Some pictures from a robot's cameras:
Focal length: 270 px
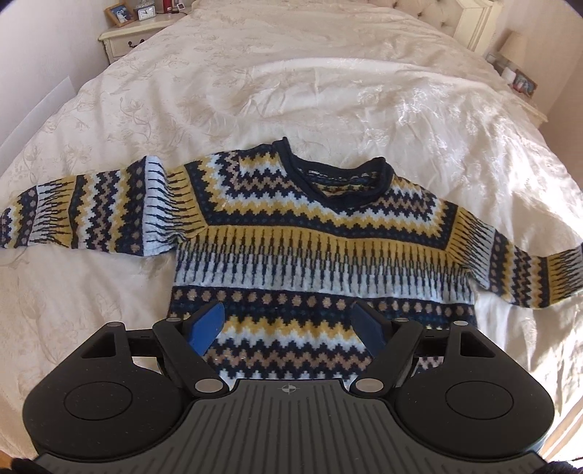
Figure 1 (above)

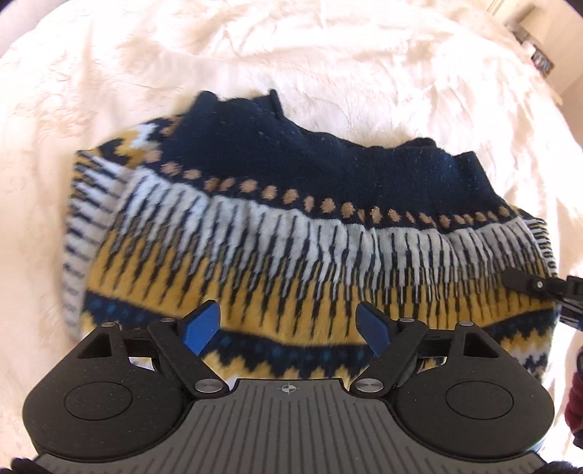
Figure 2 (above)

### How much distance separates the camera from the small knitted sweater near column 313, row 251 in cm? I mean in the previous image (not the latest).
Estimated at 33.0 cm.

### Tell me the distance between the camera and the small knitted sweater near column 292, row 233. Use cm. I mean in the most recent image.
Somewhere near 17.6 cm.

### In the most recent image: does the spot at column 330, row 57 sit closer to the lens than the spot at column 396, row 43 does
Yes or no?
Yes.

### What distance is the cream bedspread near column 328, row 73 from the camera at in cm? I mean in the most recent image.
24.2 cm.

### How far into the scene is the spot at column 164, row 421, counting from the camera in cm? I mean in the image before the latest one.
The spot at column 164, row 421 sits about 4.6 cm away.

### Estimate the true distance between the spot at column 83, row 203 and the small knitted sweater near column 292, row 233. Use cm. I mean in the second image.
Roughly 15.1 cm.

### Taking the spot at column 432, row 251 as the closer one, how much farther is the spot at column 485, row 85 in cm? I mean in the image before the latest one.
Around 39.3 cm deeper.

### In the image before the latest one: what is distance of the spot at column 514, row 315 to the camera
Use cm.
31.0 cm or so.

